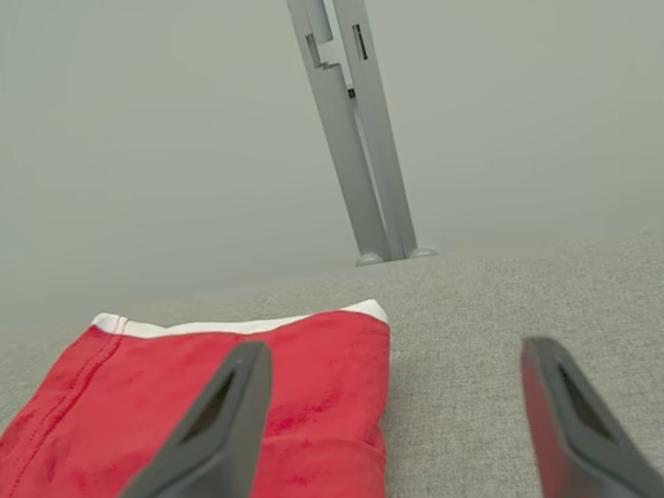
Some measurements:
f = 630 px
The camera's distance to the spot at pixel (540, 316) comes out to 0.34 m.
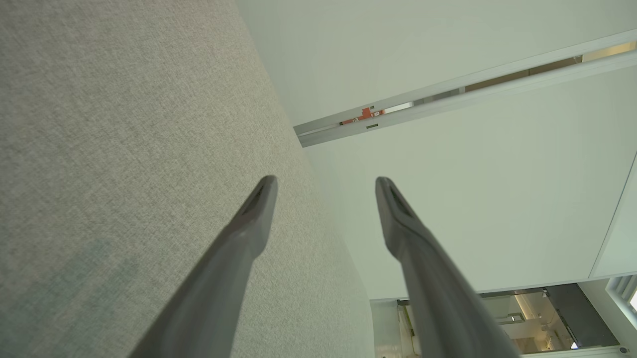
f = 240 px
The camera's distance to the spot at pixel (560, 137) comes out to 0.68 m.
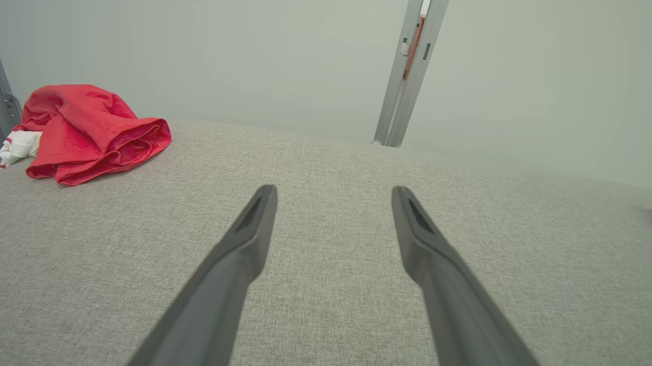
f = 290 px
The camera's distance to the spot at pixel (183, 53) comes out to 0.66 m.
